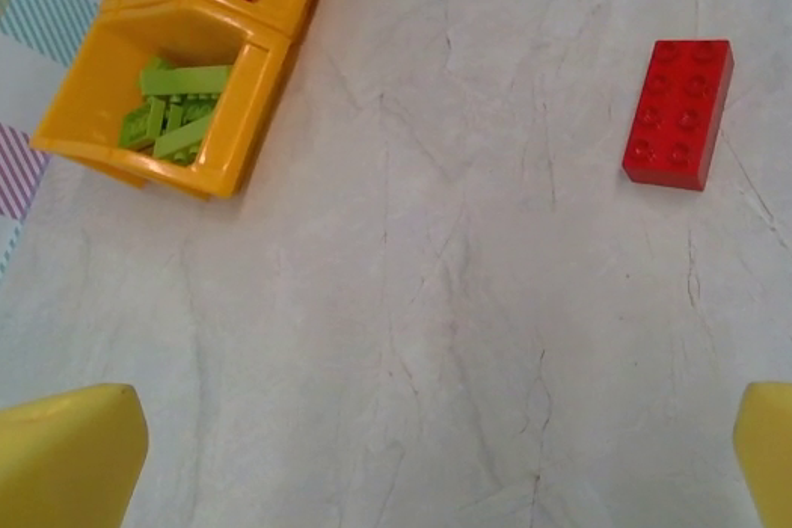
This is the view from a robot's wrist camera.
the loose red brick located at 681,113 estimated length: 0.07 m
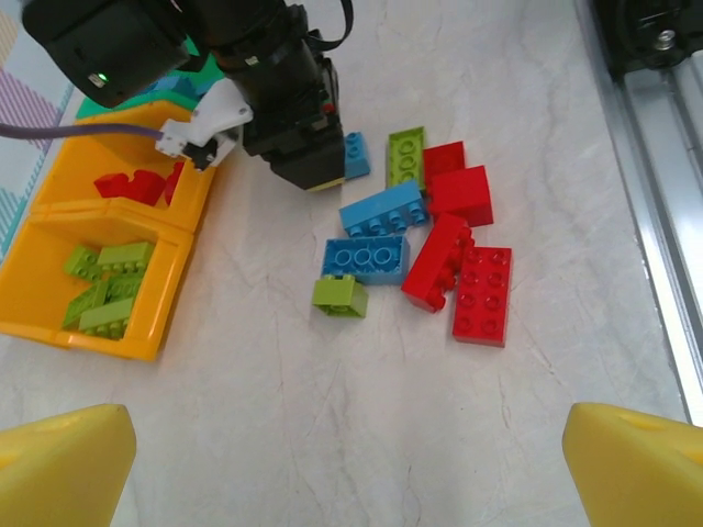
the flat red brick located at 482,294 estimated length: 0.06 m
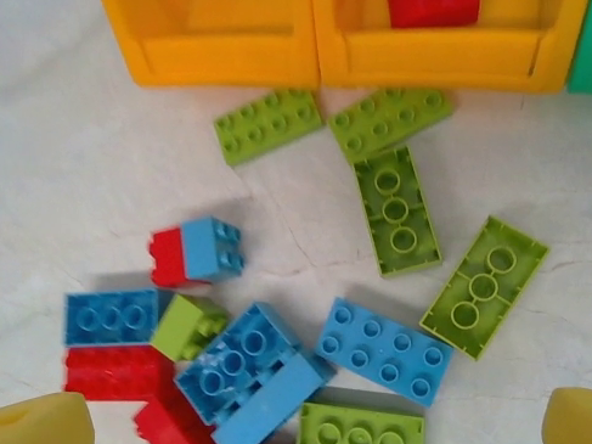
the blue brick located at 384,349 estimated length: 0.06 m
